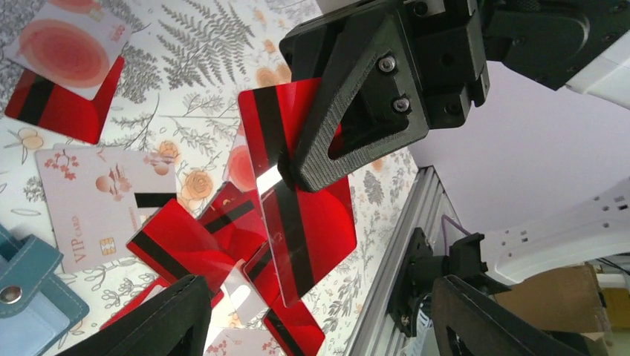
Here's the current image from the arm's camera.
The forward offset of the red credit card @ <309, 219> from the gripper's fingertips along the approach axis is 40 mm.
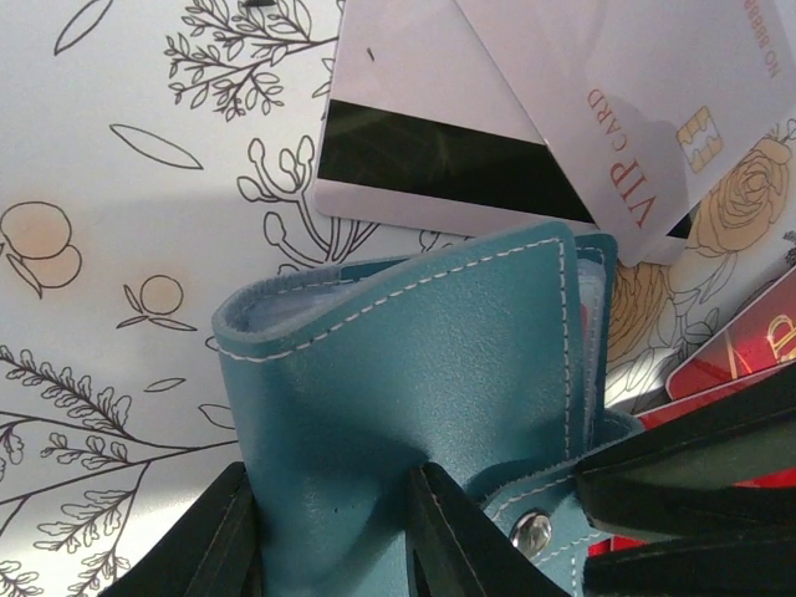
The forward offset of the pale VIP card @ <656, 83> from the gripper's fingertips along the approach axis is 39 mm.
